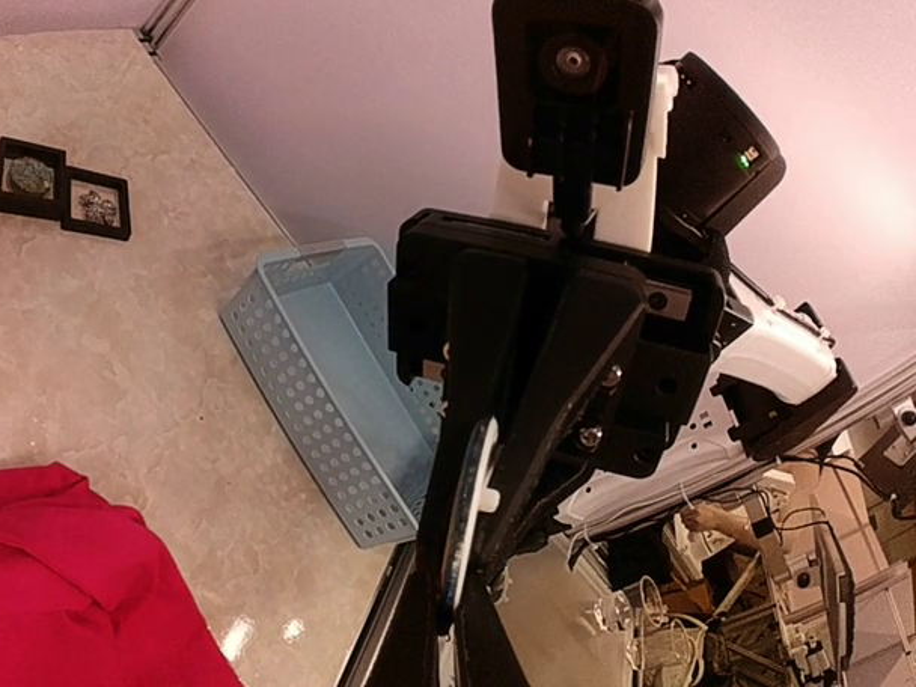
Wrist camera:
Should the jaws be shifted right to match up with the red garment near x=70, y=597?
no

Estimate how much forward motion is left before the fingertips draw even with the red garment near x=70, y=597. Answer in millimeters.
58

